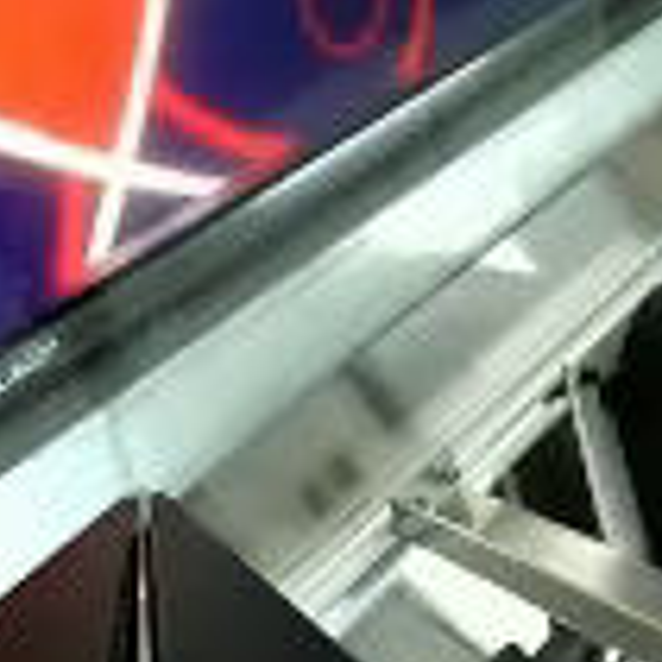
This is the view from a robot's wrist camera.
> So how far away from us is the spot at (614,66) in this picture? No need to be exact. Tell me briefly.
Estimated at 707mm.
> So how far away from us is the spot at (463,249) in this picture? No need to be exact. Tell me briefly.
Estimated at 616mm.
> So how far away from us is the spot at (28,564) in this picture? No need to be exact. Tell me briefly.
Estimated at 440mm.
> So how far away from us is the spot at (589,476) in this picture? No need to be exact. Tell me briefly.
Estimated at 660mm.
> So how far away from us is the spot at (129,406) in this picture? No need to be exact. Tell me briefly.
Estimated at 471mm.
> So how far away from us is the spot at (652,173) in this picture? No need to be exact. Tell me briefly.
Estimated at 738mm.
